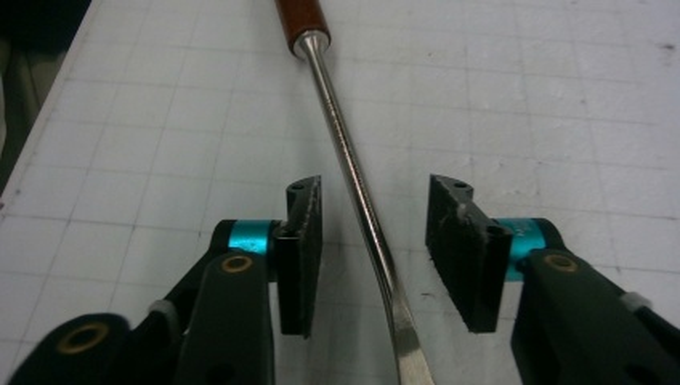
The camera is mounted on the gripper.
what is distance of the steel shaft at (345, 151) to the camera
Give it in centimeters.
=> 13 centimeters
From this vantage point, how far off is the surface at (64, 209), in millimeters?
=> 123 millimeters
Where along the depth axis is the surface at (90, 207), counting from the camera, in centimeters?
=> 12 centimeters
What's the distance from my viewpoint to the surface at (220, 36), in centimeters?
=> 15 centimeters
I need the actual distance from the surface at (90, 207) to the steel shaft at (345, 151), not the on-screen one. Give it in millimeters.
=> 93 millimeters
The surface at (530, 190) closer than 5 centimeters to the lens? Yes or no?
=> No
